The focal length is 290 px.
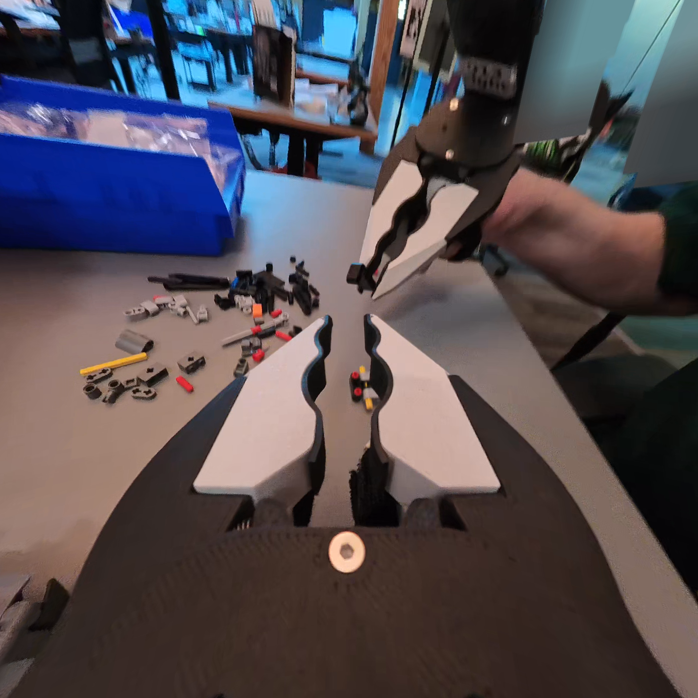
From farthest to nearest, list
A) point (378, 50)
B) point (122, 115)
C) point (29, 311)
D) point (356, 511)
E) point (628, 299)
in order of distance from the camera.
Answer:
point (378, 50), point (122, 115), point (628, 299), point (29, 311), point (356, 511)

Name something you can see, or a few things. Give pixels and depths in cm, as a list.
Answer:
- blue bin (113, 196): 26.3 cm
- beam (355, 273): 19.9 cm
- yellow axle (113, 363): 21.0 cm

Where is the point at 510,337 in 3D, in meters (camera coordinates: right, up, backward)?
(0.171, 0.012, -0.310)

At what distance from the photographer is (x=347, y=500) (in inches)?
6.91

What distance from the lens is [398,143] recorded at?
0.742 feet

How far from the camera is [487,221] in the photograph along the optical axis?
243mm

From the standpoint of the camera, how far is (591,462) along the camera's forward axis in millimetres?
218

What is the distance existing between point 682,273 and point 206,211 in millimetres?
452

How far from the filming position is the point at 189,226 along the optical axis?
295mm

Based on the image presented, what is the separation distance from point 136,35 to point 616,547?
395.1 cm

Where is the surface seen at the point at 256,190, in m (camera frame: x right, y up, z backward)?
(-0.151, 0.258, -0.477)

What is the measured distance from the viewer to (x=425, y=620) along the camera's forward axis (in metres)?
0.042

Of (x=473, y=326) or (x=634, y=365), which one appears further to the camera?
(x=634, y=365)

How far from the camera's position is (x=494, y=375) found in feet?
0.874

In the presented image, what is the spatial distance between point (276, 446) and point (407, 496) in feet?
0.109

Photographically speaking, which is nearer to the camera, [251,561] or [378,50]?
[251,561]

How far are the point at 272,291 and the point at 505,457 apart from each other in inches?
9.93

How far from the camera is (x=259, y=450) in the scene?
0.071m
